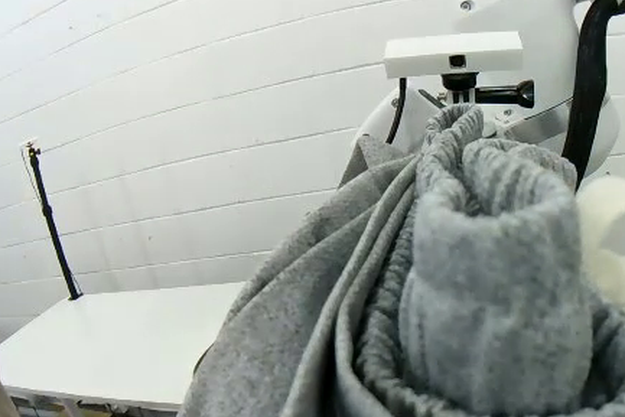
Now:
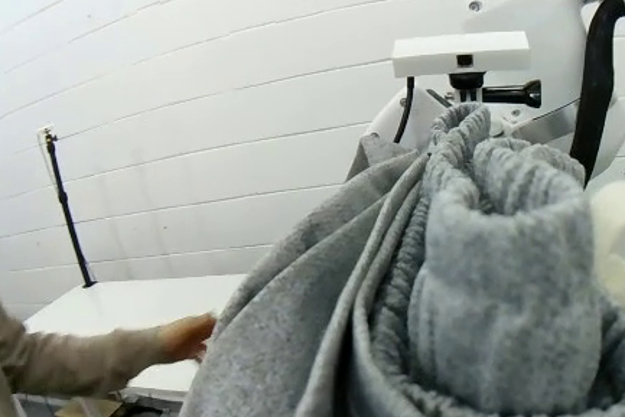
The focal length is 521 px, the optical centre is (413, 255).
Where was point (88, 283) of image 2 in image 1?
[74, 295]
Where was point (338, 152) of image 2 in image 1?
[324, 158]
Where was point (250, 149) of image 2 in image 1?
[231, 158]
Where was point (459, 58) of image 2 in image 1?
moved
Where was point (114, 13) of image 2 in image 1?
[94, 25]
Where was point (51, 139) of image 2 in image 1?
[34, 152]
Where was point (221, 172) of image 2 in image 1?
[203, 181]
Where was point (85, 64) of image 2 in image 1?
[67, 76]
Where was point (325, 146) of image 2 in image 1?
[306, 153]
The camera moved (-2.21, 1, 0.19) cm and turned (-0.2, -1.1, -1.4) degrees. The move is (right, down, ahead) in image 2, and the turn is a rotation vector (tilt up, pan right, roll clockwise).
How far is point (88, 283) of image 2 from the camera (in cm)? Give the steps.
Same point in image 1: (74, 295)
Lens distortion: too large to triangulate
Depth by eye ≈ 152.5 cm
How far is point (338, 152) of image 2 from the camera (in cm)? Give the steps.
Same point in image 1: (324, 158)
Lens distortion: small
Without the rotation = (324, 158) rotated by (0.2, 1.1, 1.4) degrees = (337, 154)
Disparity in y = 154 - 152 = 2 px, too small to triangulate
Depth by eye ≈ 164.9 cm
